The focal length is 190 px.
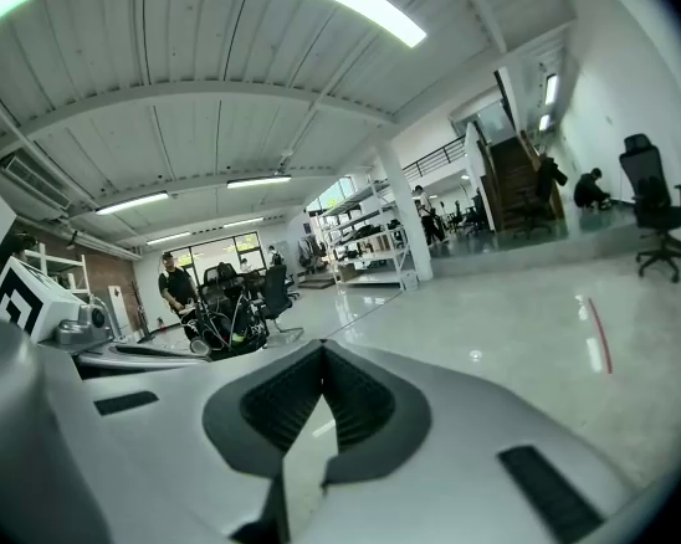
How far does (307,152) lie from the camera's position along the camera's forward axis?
3063 mm

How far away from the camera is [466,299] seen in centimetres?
192.9

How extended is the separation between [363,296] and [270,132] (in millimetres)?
3084

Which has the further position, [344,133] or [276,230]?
[276,230]

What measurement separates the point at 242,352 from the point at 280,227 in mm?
4429

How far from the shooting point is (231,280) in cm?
174.1

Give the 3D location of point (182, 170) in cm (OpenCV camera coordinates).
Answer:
(-248.9, -155.7, 212.7)

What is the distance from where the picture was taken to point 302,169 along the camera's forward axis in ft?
11.993

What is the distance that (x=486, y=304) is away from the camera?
5.446ft

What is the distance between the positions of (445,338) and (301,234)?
4822 millimetres

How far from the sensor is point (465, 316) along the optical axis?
164.7 cm

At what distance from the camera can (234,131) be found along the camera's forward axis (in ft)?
6.074

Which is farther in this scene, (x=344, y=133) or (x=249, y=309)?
(x=344, y=133)

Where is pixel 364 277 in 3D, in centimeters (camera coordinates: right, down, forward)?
(51.6, 12.2, 400.1)

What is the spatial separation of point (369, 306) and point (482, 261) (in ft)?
5.915

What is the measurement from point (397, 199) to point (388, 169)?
56.2cm

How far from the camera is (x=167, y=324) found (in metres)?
4.173

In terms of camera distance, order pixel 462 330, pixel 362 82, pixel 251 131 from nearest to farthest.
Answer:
pixel 462 330, pixel 362 82, pixel 251 131

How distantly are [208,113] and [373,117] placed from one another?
223.1 cm

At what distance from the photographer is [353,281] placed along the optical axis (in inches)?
160.42

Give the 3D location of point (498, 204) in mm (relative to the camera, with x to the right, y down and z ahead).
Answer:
(3504, -1390, 3325)

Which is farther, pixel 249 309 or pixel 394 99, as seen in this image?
pixel 394 99

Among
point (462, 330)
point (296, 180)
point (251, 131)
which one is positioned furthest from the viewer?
point (296, 180)
